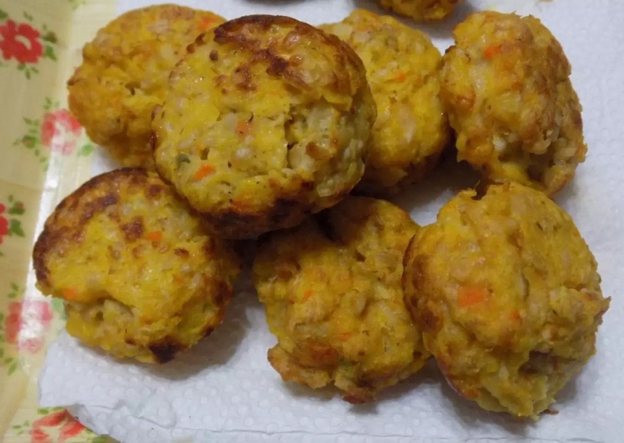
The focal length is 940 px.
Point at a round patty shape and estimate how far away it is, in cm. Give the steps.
Position in the image: (506, 298)
Edges: (472, 191), (534, 416)
Apparent size = sqrt((534 - 472)**2 + (416 - 191)**2) = 233 px
Physical size ~ 6.3 cm
Depth = focal length * physical size / apparent size = 940 * 6.3 / 233 = 25.4 cm
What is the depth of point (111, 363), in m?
0.29
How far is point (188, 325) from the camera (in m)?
0.28
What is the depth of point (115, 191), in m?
0.29
